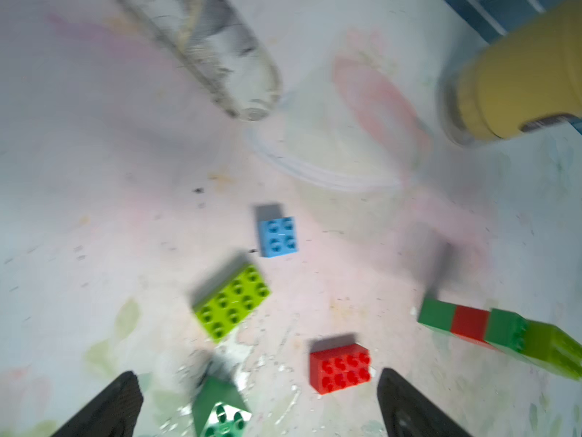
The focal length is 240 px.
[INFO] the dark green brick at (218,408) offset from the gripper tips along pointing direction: 2 in
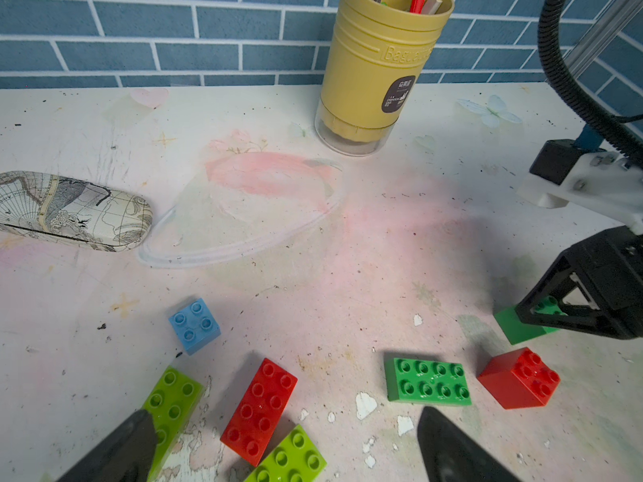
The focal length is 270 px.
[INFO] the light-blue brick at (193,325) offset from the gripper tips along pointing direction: 5 in
